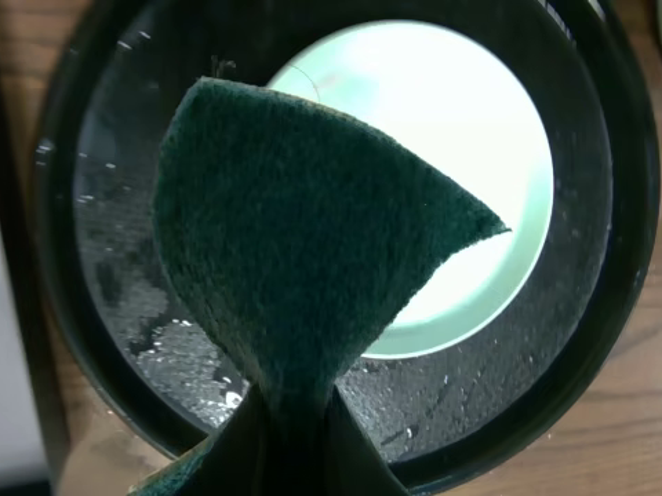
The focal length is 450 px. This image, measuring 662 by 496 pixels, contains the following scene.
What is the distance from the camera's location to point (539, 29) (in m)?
0.278

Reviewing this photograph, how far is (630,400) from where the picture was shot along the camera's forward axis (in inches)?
13.04

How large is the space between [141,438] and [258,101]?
0.759 ft

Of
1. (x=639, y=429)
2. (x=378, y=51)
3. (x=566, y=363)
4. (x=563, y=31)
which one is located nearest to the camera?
(x=378, y=51)

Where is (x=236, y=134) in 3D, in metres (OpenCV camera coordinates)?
(-0.018, -0.022, 0.085)

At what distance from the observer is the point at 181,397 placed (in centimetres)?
26.0

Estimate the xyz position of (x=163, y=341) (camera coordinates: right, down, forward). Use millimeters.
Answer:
(-98, 54, 254)

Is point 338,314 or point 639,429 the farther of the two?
point 639,429

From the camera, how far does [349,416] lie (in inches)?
3.01

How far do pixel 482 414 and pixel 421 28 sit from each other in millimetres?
241

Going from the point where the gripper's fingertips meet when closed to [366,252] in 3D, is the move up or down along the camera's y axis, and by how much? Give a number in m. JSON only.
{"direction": "up", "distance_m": 0.033}

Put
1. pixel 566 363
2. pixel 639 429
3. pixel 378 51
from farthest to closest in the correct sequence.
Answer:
pixel 639 429, pixel 566 363, pixel 378 51

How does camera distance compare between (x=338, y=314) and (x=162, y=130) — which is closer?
(x=338, y=314)

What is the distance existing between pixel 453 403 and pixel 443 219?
0.795 ft

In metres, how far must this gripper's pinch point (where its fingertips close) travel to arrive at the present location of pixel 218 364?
0.181

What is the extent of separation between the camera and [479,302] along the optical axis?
0.284 m

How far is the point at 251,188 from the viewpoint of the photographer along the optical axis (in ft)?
0.273

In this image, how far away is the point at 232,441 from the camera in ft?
0.217

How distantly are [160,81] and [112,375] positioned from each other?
166 mm

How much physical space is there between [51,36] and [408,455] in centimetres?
32.4

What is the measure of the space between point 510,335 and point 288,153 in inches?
10.18

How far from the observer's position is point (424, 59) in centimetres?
26.0

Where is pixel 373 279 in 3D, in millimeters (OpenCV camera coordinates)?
(7, 6, 82)

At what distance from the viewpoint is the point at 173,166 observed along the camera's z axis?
86 mm

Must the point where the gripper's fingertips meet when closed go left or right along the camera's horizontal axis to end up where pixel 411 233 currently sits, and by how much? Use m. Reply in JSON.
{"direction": "right", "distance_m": 0.024}

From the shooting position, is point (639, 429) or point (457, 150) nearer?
point (457, 150)

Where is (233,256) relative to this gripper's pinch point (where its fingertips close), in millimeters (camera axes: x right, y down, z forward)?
(-9, -32, -14)
